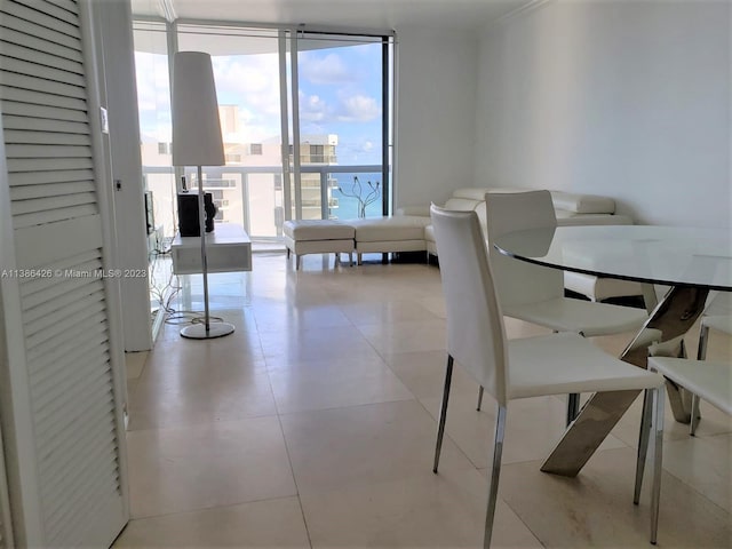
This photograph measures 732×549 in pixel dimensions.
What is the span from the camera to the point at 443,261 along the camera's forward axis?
1676mm

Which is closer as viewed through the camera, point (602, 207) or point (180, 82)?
point (180, 82)

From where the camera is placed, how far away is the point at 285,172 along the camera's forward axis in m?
6.51

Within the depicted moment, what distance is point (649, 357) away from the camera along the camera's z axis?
1.71 metres

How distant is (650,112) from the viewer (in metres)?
3.98

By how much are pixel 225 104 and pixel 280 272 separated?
2.24 metres

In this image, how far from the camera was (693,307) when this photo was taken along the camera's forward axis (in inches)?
71.6

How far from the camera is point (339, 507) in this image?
5.51 ft

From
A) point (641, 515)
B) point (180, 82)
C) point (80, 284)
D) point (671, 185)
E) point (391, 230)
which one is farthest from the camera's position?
point (391, 230)

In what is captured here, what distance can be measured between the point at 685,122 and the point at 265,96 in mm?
4258

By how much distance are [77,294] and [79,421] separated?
0.29 metres

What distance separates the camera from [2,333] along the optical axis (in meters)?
1.02

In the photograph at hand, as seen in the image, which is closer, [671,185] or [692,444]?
[692,444]

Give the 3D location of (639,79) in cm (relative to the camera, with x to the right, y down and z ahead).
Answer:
(195, -139, 406)

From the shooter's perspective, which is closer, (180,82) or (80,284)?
(80,284)

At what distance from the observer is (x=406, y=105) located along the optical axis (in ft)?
21.3

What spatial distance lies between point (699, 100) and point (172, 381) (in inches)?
138

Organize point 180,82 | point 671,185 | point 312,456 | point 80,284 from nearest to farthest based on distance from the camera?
point 80,284 → point 312,456 → point 180,82 → point 671,185

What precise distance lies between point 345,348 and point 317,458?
1193 mm

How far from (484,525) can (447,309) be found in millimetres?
617

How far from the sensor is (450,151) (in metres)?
6.74

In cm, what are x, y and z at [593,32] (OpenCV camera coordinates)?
(180, -192, 453)

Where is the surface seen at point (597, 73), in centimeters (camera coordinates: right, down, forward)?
(182, -158, 450)
